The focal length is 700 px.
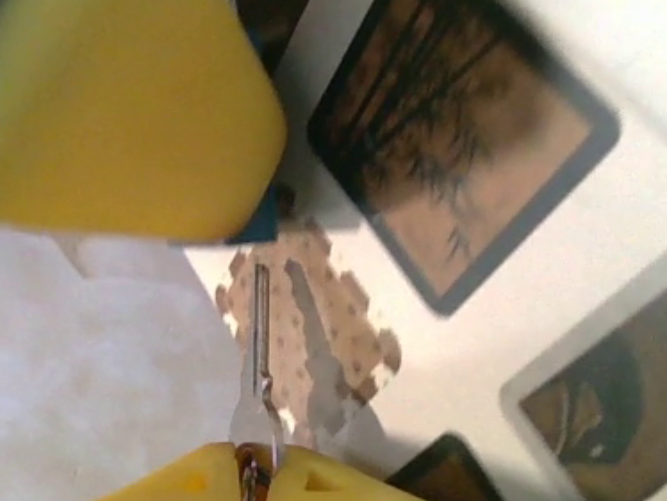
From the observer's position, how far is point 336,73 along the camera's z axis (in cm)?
9.5

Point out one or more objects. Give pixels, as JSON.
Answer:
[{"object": "key", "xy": [257, 348]}]

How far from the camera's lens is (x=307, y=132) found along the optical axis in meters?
0.100

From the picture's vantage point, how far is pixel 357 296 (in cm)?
9.5

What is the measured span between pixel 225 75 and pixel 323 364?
51 mm

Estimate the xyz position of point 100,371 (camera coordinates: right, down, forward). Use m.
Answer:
(-0.059, 0.031, 0.174)

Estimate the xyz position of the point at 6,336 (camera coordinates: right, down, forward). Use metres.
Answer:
(-0.086, 0.023, 0.176)

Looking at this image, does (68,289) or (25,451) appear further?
(68,289)

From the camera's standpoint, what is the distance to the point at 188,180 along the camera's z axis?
0.062 m

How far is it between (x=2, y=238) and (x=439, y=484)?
0.149m

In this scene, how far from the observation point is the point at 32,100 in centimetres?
4.2

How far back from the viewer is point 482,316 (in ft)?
0.272

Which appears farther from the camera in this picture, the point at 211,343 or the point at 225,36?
the point at 211,343

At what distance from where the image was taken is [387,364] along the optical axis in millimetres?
93

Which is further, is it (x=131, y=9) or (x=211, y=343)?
(x=211, y=343)

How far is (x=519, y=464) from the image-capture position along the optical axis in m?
0.082

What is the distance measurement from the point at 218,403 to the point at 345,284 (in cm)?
8.9

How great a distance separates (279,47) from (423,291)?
0.042 meters
